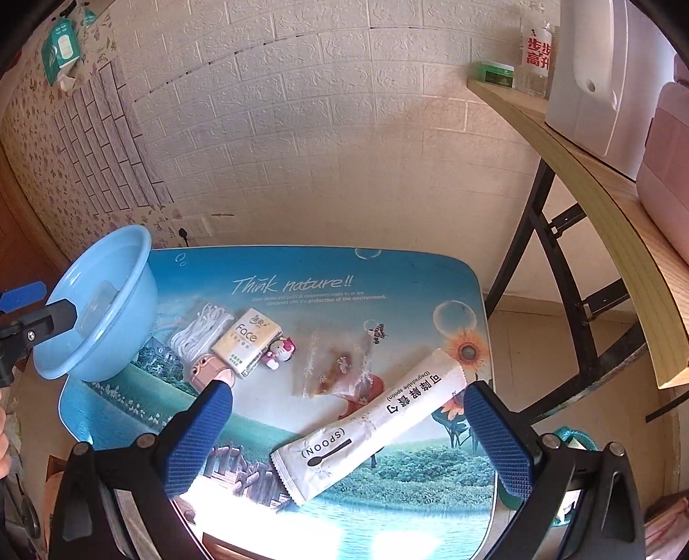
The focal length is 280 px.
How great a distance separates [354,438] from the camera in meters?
0.198

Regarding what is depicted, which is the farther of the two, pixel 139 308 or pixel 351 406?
pixel 139 308

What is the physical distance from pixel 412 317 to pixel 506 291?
0.779m

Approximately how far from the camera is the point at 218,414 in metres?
0.088

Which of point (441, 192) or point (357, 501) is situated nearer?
point (357, 501)

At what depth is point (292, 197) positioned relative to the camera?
765mm

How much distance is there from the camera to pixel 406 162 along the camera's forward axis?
0.623 metres

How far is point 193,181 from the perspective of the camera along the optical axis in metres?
0.763

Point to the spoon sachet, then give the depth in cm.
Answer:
(370, 420), 20.7 cm

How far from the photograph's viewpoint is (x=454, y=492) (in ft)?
0.547

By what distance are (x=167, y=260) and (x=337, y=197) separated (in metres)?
0.478

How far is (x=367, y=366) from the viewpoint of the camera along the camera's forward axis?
252 millimetres

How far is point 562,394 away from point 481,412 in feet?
1.291

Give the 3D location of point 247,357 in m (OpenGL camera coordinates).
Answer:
(-0.097, -0.076, -0.255)

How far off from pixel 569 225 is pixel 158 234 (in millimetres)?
1387

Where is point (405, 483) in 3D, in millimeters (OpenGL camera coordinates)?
(51, -169, -180)

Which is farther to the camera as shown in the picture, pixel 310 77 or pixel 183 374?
pixel 310 77

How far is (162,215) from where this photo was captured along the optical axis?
90.1 centimetres
